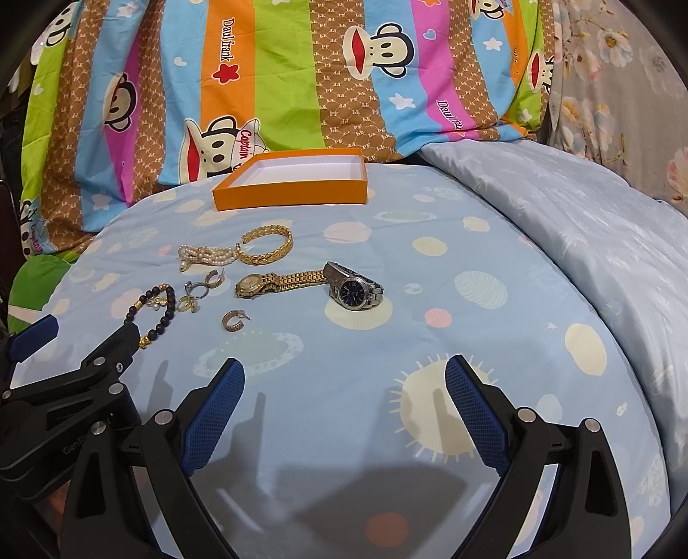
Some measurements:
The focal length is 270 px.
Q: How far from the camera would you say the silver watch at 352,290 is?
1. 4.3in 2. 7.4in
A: 2. 7.4in
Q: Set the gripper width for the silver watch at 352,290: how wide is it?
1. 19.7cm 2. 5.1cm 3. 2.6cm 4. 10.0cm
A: 3. 2.6cm
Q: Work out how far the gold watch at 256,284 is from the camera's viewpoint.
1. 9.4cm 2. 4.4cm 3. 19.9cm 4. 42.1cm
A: 3. 19.9cm
